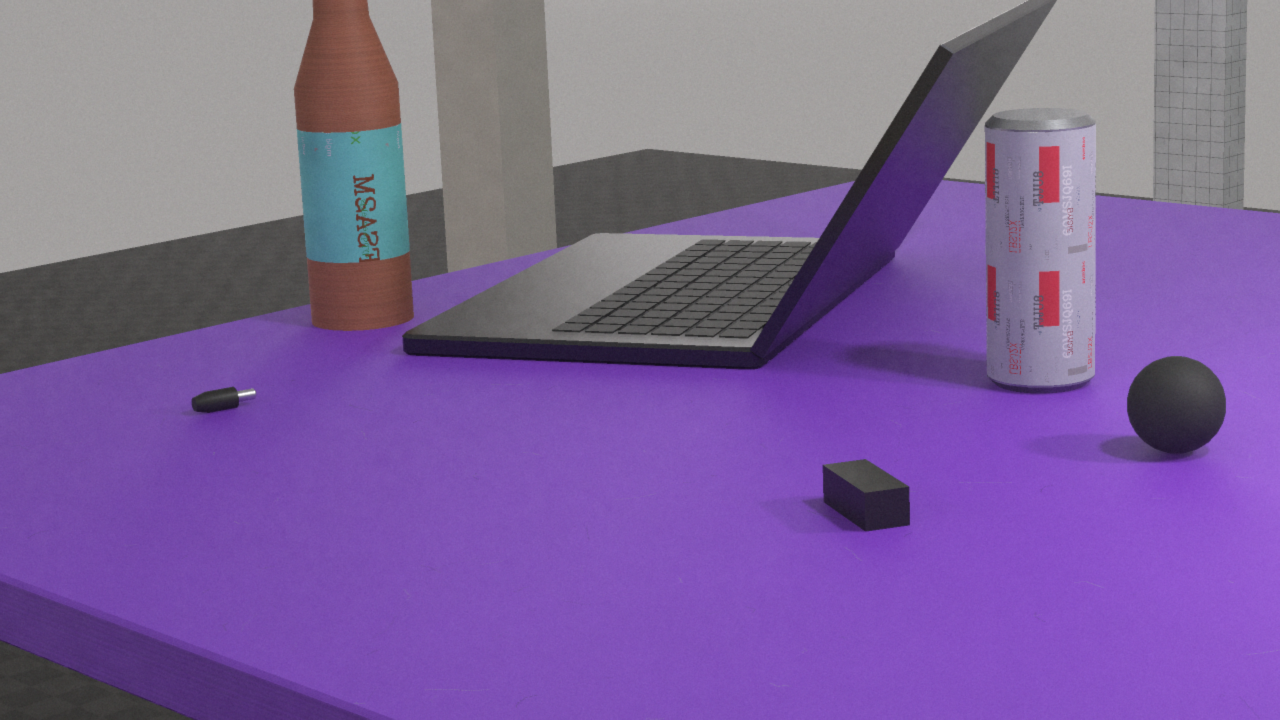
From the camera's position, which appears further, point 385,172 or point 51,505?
point 385,172

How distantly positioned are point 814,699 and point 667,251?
732 mm

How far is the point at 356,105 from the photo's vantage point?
4.296 feet

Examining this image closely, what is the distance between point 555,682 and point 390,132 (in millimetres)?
601

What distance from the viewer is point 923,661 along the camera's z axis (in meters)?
0.791

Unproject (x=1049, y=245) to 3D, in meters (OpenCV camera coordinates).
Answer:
(0.196, -0.055, 1.112)

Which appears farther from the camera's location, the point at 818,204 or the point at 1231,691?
the point at 818,204

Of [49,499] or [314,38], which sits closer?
[49,499]

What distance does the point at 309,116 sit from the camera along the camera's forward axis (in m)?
1.316

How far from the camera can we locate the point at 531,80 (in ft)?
8.029

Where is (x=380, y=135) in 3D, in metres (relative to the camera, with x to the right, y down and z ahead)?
(-0.148, -0.128, 1.320)

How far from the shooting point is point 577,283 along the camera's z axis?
1384mm

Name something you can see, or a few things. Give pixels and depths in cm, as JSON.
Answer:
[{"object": "block", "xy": [866, 495], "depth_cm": 93.0}, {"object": "can", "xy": [1040, 249], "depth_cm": 111.3}]

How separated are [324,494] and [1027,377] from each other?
0.349 meters

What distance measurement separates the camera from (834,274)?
125.6 centimetres

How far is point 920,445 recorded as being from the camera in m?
1.053

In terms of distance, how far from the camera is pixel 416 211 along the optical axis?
645.7cm

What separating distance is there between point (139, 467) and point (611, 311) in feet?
1.058
